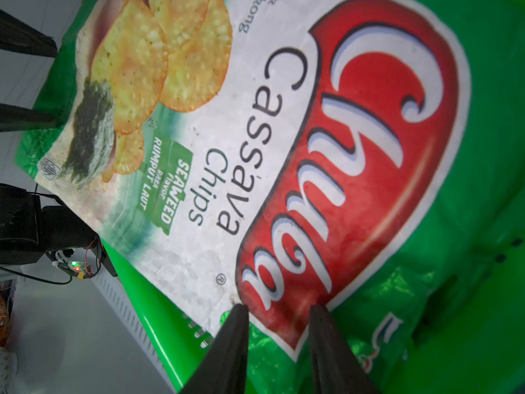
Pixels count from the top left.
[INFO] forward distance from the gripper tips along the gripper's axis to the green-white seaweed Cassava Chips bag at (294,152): 3.1 cm.
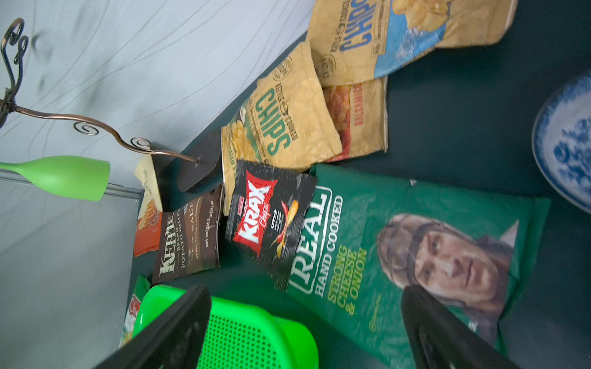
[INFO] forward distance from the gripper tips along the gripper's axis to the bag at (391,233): 12.7 cm.
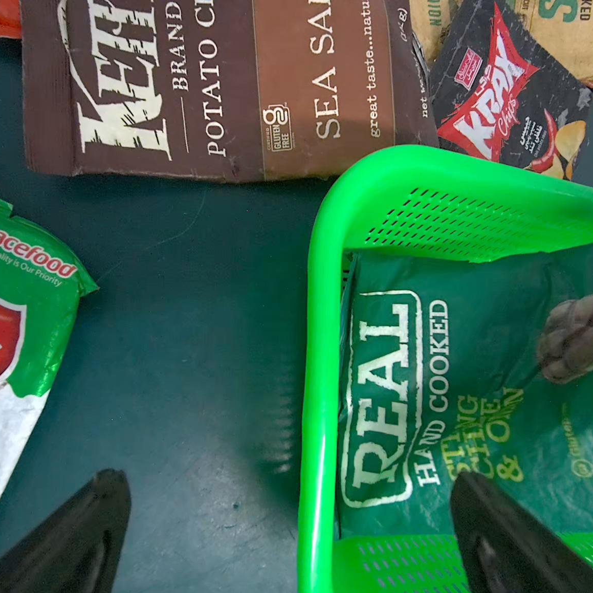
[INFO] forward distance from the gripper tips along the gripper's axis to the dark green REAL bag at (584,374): 9.6 cm.
